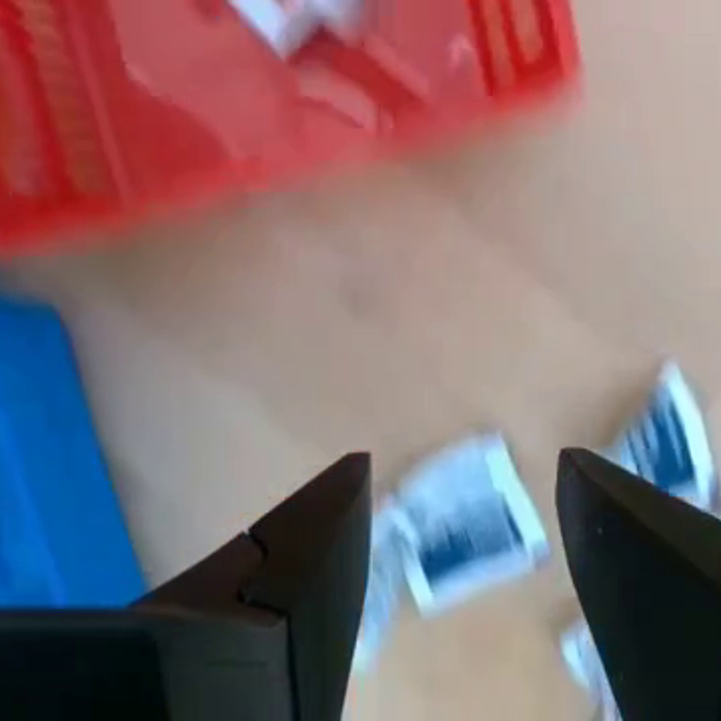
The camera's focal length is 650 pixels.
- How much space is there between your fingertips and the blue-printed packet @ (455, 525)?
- Around 11.6 centimetres to the blue-printed packet @ (455, 525).
